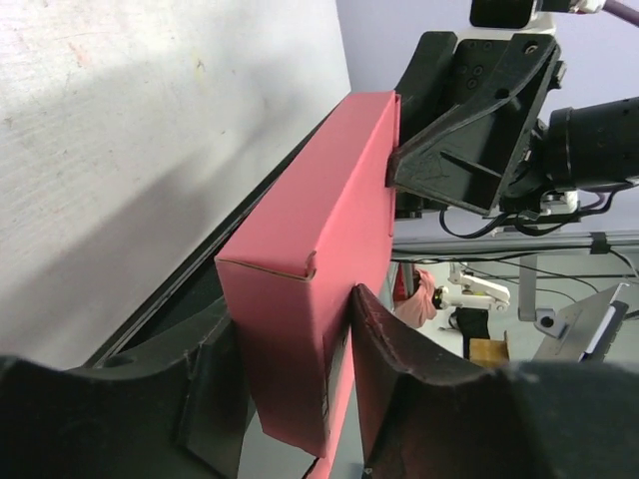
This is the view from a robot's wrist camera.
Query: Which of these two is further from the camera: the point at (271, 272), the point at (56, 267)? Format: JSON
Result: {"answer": "point at (56, 267)"}
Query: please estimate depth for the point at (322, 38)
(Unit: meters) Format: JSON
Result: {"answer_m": 0.529}
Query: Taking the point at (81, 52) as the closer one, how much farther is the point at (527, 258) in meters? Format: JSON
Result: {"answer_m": 0.558}
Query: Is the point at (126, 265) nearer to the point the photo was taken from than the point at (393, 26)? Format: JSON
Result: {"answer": true}
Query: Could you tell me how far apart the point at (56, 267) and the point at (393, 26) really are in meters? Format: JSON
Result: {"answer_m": 0.657}
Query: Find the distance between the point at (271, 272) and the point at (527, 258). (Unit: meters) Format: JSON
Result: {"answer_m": 0.774}
